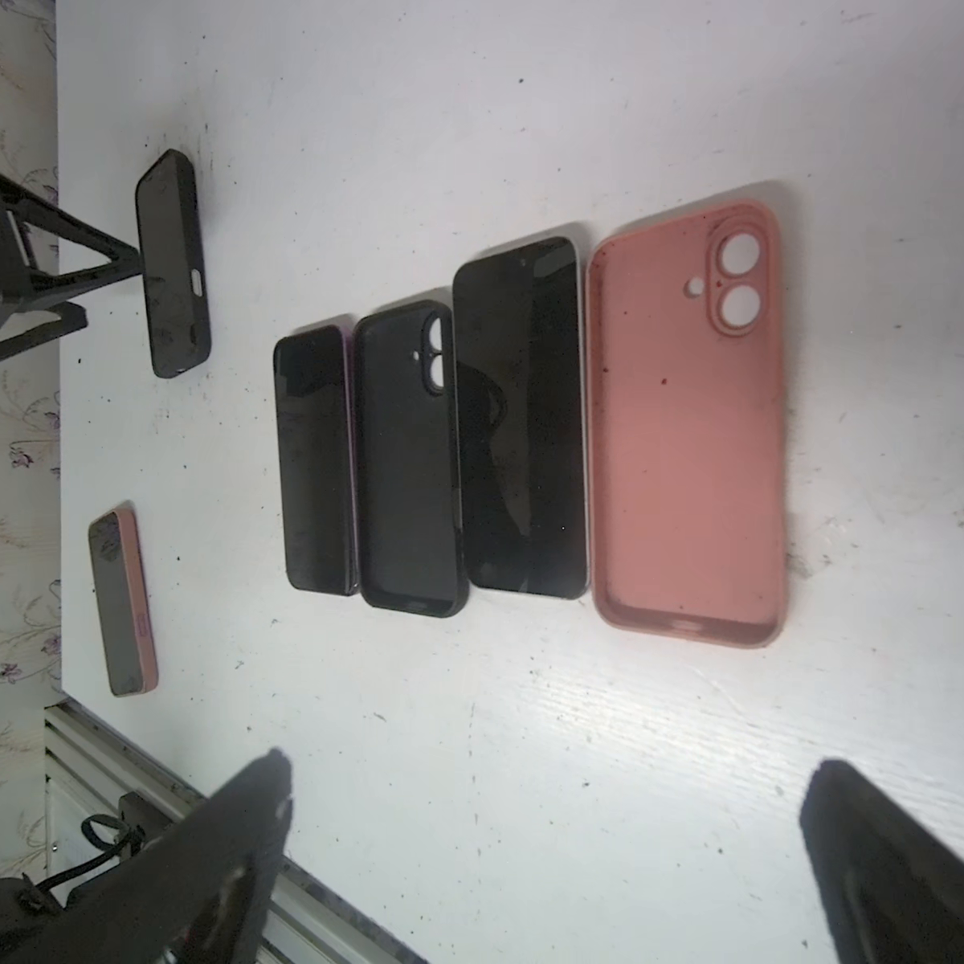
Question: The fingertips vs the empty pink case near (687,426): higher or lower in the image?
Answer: lower

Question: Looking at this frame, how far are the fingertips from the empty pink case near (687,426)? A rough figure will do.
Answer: 147 mm

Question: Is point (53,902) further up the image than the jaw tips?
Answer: no

